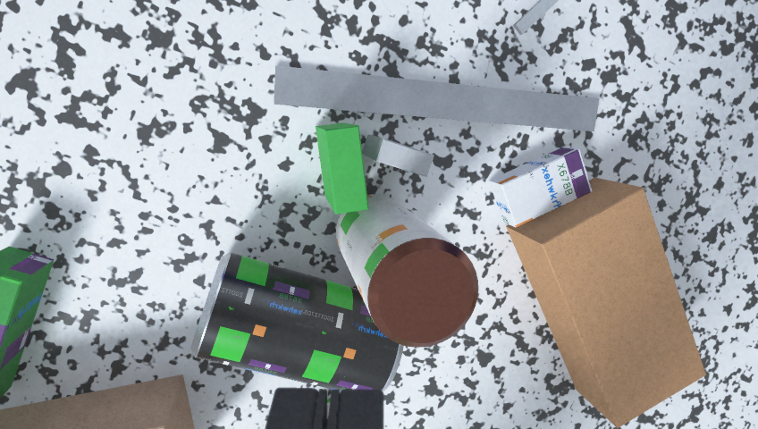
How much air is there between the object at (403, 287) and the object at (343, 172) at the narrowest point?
Around 0.005 m
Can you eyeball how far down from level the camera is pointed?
Around 74°
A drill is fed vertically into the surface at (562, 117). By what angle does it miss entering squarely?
Around 0°
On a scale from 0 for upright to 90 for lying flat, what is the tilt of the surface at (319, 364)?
Around 78°
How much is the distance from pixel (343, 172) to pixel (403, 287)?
Around 0.083 m
